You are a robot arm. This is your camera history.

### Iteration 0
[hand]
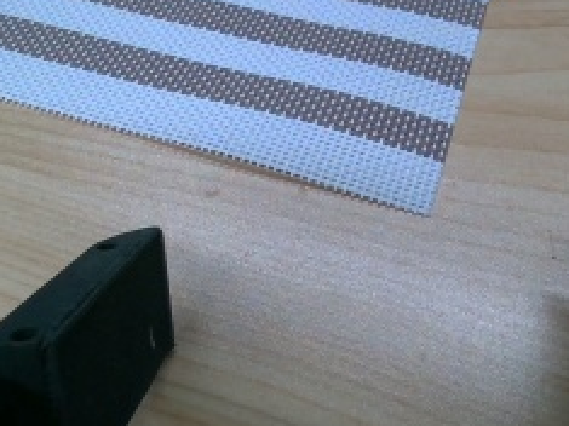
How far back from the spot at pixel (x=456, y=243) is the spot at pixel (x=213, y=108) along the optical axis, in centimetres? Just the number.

2.3

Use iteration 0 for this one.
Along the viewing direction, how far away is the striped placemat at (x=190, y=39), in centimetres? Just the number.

14.2

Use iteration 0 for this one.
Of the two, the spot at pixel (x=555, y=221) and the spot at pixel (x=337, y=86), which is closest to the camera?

spot at pixel (x=555, y=221)


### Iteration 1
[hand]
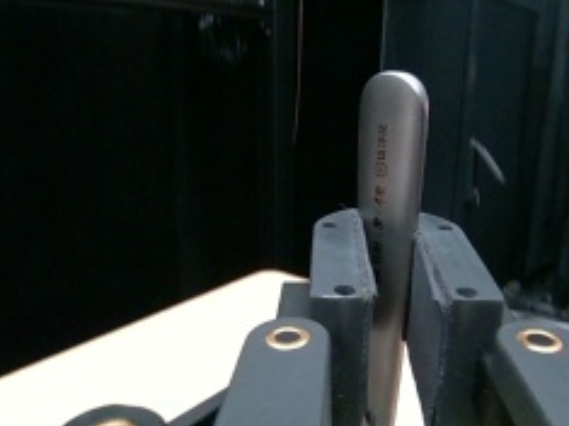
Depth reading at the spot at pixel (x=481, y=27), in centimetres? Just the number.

144.5

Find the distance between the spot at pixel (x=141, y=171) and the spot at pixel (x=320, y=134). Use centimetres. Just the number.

51.4

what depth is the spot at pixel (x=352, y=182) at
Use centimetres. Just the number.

153.8


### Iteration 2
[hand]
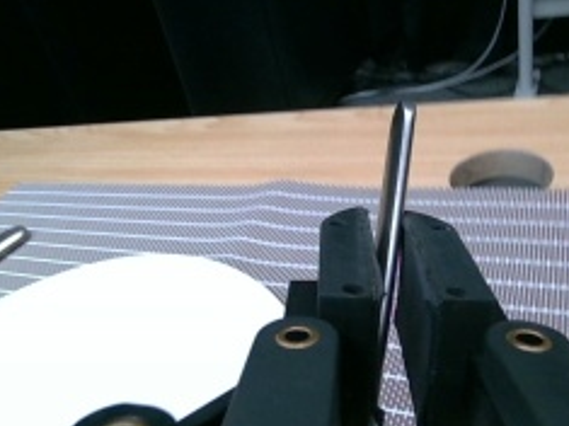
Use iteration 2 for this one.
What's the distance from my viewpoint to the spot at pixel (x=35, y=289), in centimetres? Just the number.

25.8


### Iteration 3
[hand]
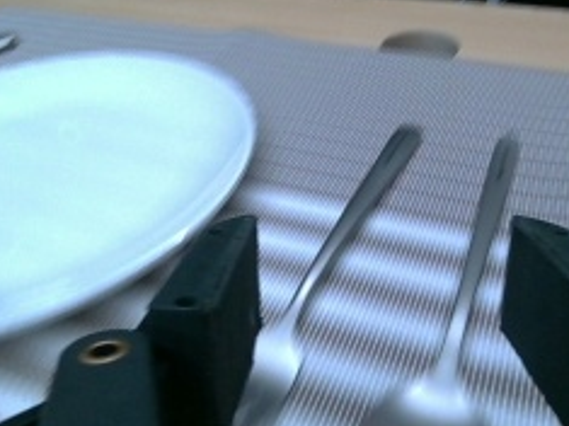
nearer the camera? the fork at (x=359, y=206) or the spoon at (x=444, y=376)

spoon

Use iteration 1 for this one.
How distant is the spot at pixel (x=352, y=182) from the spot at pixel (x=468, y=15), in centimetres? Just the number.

56.4

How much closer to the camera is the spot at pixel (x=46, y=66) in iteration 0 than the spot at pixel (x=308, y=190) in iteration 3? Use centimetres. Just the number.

8.9

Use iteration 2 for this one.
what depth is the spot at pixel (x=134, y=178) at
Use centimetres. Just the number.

36.9

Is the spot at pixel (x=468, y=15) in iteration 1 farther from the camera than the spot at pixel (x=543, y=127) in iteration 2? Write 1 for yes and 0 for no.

1

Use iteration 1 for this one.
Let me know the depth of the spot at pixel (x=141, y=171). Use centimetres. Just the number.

139.4

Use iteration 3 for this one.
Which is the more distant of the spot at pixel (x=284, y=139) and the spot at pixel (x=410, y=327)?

spot at pixel (x=284, y=139)

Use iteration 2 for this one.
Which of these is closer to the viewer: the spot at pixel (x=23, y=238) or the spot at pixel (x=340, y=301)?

spot at pixel (x=340, y=301)

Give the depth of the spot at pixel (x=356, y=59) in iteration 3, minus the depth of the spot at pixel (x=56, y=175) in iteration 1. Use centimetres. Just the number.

-91.7

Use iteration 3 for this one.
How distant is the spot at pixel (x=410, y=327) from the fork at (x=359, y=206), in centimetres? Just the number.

6.2

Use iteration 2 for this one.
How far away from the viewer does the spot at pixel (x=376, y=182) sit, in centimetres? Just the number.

28.2

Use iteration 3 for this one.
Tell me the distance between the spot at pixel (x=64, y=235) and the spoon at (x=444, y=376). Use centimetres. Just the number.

15.4

